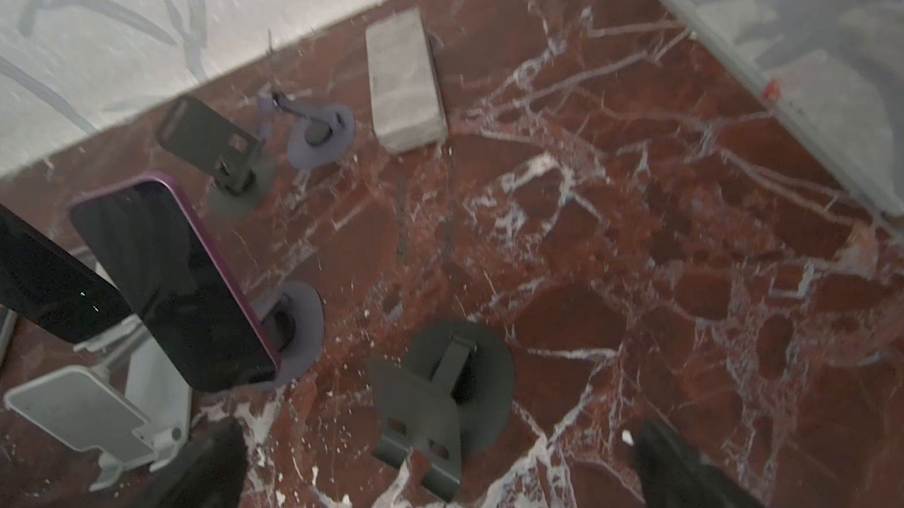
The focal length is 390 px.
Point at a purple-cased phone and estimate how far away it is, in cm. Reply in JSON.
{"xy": [175, 278], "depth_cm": 23.9}
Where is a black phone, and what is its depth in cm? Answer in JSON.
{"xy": [8, 273], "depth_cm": 31.8}
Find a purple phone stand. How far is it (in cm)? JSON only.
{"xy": [298, 325], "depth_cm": 33.2}
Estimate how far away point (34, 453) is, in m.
0.35
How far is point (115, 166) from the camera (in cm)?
52.5
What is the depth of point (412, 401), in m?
0.22
